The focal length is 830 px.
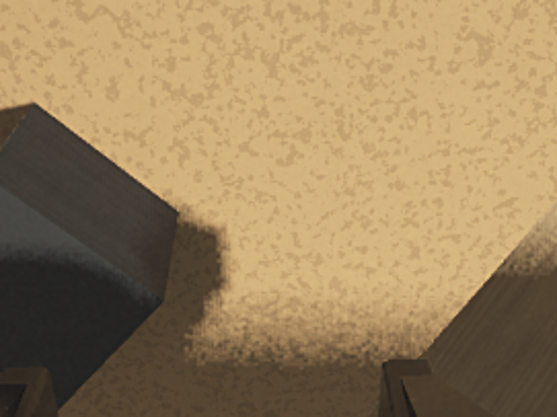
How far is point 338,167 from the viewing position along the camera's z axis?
0.634ft

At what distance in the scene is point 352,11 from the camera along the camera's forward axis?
0.178 metres

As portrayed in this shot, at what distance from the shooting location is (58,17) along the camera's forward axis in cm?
17.7

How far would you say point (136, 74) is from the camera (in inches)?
7.19

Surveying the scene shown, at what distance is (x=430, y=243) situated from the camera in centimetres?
20.2

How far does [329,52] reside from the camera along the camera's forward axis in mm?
182
